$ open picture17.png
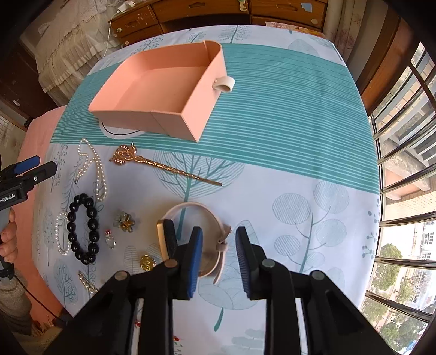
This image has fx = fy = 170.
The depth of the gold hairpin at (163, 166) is sixteen centimetres.
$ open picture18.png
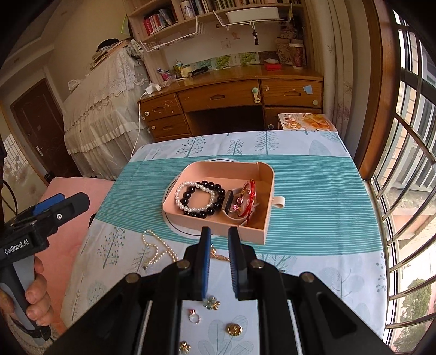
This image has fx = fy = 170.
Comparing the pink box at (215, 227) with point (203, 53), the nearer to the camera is the pink box at (215, 227).
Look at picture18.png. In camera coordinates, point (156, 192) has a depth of thirty-eight centimetres.
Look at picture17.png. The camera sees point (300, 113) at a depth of sixteen centimetres.
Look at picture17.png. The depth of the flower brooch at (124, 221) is fifteen centimetres.
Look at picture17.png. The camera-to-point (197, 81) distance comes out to nineteen centimetres.
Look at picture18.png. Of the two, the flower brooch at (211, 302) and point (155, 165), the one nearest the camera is the flower brooch at (211, 302).
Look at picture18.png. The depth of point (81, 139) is one hundred twenty-seven centimetres.
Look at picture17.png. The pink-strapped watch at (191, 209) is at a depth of sixteen centimetres.
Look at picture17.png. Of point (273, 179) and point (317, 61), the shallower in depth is point (273, 179).
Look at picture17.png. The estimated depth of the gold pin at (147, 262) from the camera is fifteen centimetres.
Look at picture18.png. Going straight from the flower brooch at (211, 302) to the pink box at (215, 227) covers eleven centimetres.
